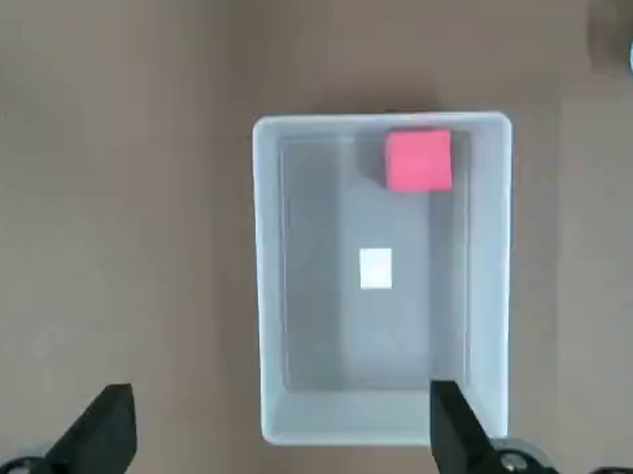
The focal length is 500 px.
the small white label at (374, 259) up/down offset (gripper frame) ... down by 2.0 inches
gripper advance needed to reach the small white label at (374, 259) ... 16.4 inches
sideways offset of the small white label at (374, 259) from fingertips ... right by 3.0 inches
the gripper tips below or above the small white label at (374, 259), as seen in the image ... below
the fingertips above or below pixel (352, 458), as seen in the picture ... above
